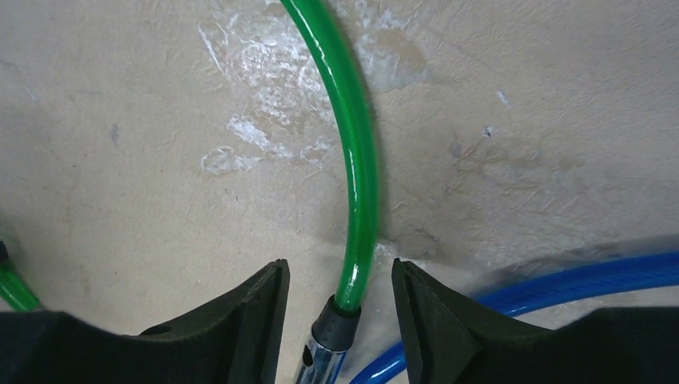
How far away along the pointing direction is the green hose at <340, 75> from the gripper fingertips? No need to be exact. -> 0.04 m
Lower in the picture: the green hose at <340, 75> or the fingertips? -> The fingertips
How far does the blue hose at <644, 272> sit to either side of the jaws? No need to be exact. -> Right 0.11 m
